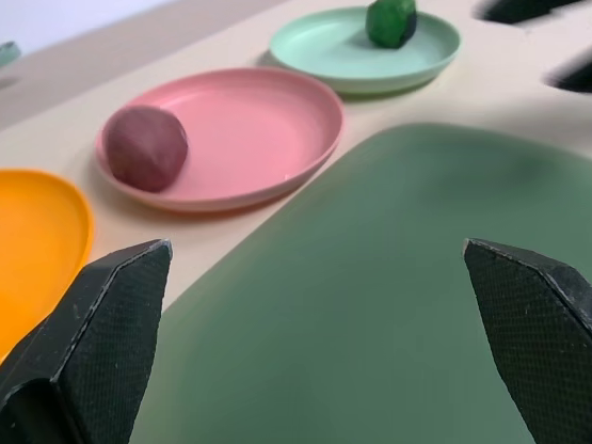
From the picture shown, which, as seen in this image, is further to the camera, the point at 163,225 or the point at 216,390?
the point at 163,225

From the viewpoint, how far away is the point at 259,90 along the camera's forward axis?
401mm

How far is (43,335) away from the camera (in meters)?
0.060

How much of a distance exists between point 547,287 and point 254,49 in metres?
0.497

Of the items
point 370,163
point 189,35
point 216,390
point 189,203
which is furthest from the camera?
point 189,35

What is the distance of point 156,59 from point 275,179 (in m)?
0.308

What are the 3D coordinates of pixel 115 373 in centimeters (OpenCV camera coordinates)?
(-3.0, 2.5, 6.8)

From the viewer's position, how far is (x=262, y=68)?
1.312 ft

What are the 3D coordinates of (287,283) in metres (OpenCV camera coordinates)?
(-0.005, 0.034, 0.233)

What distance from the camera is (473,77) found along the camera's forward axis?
410 millimetres

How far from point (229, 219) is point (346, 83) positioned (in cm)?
18.4

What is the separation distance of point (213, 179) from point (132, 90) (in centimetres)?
21.2

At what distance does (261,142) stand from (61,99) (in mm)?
258

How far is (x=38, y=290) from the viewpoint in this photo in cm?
23.7

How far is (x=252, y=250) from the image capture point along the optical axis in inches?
10.02

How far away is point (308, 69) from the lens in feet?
1.435

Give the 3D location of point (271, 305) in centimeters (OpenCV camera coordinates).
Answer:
(-1.3, 4.4, 22.2)

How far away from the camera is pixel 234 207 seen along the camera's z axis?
11.06 inches

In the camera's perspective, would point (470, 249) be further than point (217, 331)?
No

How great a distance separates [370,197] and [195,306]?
0.439 ft

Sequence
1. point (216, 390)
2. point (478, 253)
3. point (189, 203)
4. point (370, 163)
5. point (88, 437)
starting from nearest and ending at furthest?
point (88, 437) < point (478, 253) < point (216, 390) < point (189, 203) < point (370, 163)

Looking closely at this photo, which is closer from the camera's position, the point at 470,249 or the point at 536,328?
the point at 536,328

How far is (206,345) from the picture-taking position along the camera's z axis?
0.677 ft
